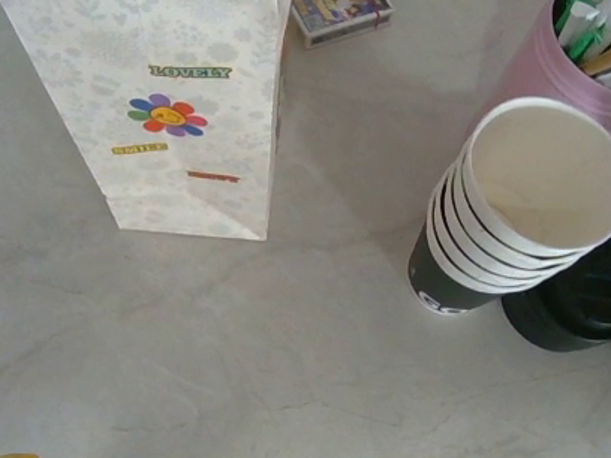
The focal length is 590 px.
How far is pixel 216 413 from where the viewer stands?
1.323 ft

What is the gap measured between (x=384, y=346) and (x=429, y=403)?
0.052m

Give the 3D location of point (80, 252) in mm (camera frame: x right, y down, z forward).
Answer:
(-165, 18, 442)

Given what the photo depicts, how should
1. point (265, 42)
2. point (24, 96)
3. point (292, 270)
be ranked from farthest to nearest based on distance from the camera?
point (24, 96) > point (292, 270) > point (265, 42)

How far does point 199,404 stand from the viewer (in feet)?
1.328

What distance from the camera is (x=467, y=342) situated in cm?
43.7

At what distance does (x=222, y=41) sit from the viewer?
25.5 centimetres

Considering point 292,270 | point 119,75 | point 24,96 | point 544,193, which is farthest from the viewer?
point 24,96

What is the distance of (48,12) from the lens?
0.811 feet

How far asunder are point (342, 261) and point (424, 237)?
0.090 meters

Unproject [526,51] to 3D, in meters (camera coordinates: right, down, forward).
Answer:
(0.150, -0.120, 0.396)

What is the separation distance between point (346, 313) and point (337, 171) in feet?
0.396

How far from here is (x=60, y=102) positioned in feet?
1.002

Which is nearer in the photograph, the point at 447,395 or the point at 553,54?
the point at 553,54

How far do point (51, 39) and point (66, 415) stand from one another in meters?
0.251

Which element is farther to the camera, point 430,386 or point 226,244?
point 226,244

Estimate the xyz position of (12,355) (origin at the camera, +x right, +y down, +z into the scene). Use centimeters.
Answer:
(-20.0, 8.7, 40.9)

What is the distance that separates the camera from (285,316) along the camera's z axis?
1.426 ft

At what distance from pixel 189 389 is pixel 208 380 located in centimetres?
1.4

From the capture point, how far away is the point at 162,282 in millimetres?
437

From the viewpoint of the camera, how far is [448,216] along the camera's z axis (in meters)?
0.327

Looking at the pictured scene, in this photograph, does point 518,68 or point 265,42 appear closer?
point 265,42

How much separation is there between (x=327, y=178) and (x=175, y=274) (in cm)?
14.3
